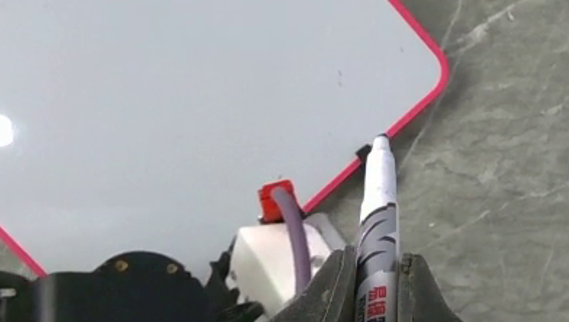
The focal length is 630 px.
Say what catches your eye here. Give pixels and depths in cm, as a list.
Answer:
- marker [376,218]: 15.2 cm

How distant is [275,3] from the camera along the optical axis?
504 millimetres

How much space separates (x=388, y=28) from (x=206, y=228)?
0.699ft

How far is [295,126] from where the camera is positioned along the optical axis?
505 mm

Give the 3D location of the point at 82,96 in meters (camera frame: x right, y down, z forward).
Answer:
(-0.149, -0.048, 0.515)

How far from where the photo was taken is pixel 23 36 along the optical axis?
1.691 ft

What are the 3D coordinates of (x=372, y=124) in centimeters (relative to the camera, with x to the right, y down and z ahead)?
(7.1, -2.9, 50.1)

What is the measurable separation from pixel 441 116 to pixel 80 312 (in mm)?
352

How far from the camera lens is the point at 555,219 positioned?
0.444m

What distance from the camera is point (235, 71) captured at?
50.7 cm

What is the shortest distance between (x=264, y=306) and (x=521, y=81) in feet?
0.974

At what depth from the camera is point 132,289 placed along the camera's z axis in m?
0.269

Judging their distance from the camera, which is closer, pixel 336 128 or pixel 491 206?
pixel 491 206

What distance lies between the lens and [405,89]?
498 mm

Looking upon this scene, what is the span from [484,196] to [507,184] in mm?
20

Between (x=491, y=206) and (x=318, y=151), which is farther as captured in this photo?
(x=318, y=151)

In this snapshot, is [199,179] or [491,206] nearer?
[491,206]

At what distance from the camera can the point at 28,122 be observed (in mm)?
518
